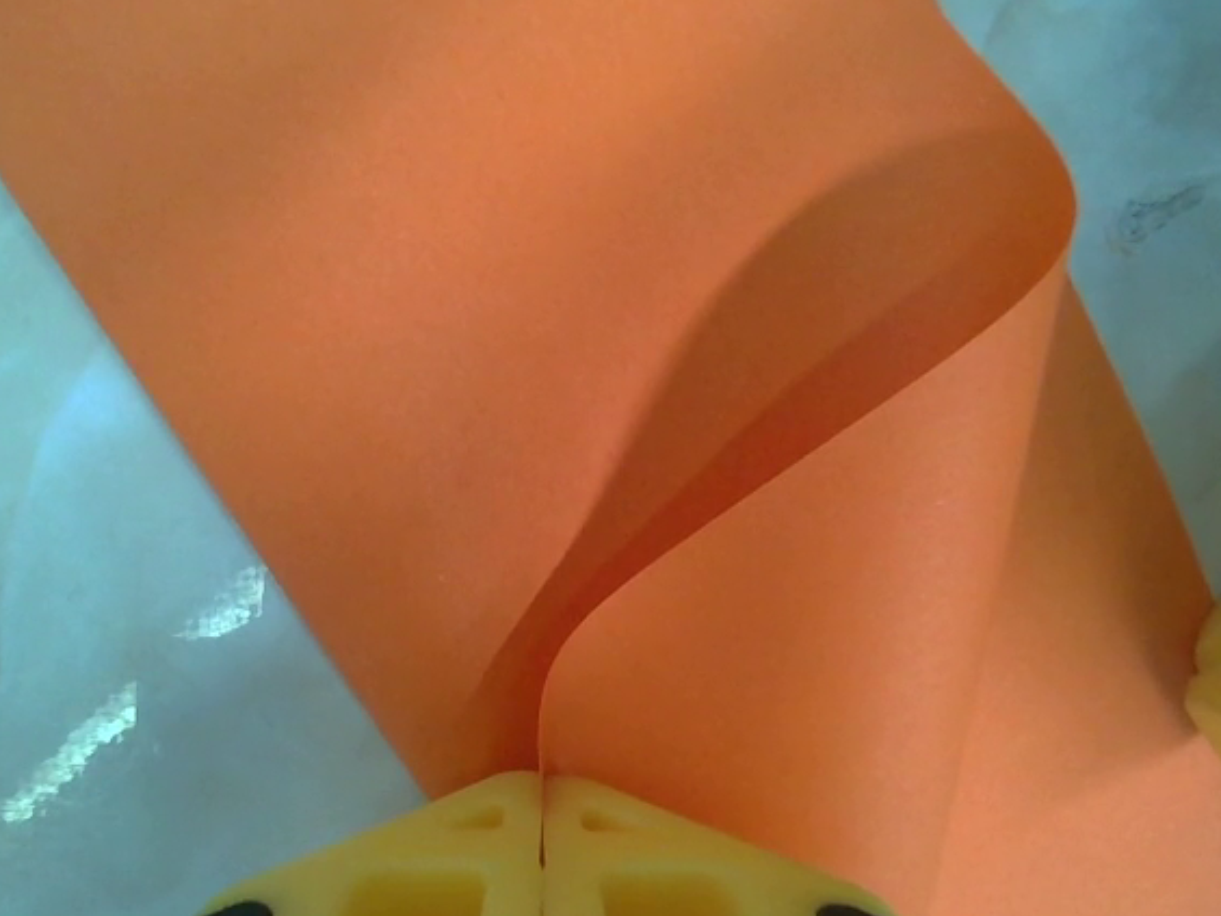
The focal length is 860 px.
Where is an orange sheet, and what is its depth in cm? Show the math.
Pixel: (618, 334)
Edges: (320, 633), (1043, 137)
Span in pixels = sqrt((1043 - 320)^2 + (633 - 137)^2) = 877 px
Actual span: about 10.0 cm
Depth = focal length * actual span / span in pixels = 860 * 10.0 / 877 = 9.8 cm
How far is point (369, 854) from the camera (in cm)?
7.1
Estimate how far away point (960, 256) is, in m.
0.10
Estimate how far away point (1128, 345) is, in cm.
10.4
